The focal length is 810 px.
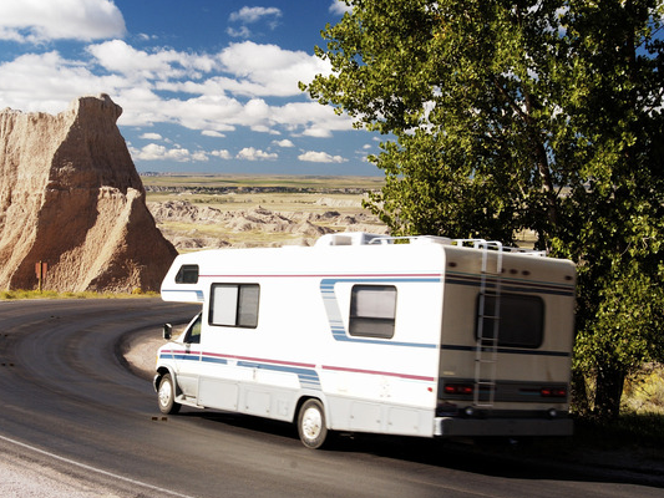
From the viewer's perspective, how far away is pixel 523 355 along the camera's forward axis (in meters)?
10.7

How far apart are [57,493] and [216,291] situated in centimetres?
570

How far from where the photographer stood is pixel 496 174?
13952mm

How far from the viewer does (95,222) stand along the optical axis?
46124 millimetres

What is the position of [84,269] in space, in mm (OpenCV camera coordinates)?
(-14139, 1176, 45064)

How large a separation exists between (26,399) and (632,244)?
1070cm

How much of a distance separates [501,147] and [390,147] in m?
1.97

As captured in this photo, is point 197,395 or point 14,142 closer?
point 197,395

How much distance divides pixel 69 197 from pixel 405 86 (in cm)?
3551

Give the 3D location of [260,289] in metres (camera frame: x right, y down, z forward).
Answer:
(-1.11, 0.63, 12.51)

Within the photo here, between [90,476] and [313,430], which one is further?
[313,430]

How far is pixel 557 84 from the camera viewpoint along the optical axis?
13.0 meters

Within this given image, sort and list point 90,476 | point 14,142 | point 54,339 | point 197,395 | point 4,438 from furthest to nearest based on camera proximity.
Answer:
point 14,142, point 54,339, point 197,395, point 4,438, point 90,476

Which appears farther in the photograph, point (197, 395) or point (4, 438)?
point (197, 395)

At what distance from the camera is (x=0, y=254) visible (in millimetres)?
45768

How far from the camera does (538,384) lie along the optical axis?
10.9 m

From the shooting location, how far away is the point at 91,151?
4834 cm

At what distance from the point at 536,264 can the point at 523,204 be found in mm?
4186

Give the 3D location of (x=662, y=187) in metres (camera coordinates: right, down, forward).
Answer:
(5.00, -0.94, 12.65)

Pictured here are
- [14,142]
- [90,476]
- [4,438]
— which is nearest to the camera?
[90,476]

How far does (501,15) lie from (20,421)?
33.2 feet

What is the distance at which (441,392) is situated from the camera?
32.6 feet

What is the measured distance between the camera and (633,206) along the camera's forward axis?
40.6 feet
